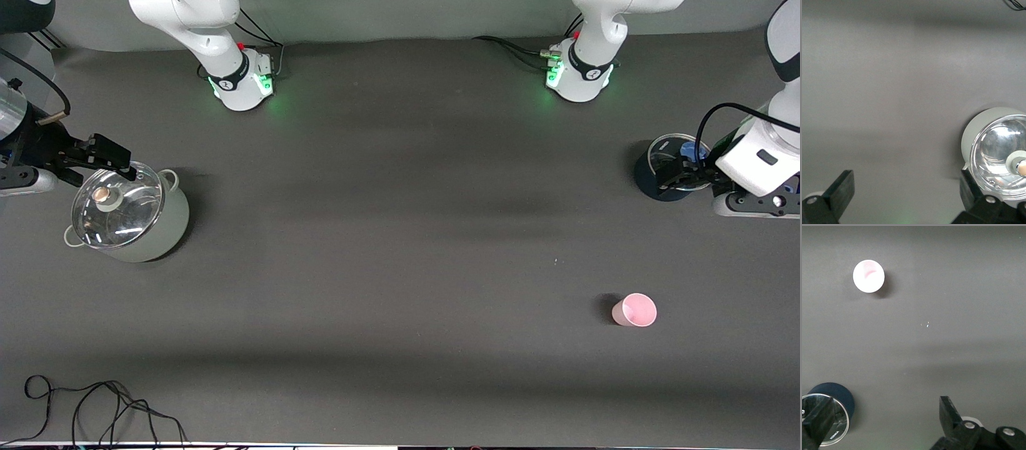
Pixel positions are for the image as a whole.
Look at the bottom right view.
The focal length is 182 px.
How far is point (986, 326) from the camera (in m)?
0.538
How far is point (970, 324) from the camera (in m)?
0.538
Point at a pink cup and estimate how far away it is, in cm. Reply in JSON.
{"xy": [869, 276], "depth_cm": 44.7}
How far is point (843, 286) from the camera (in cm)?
51.9
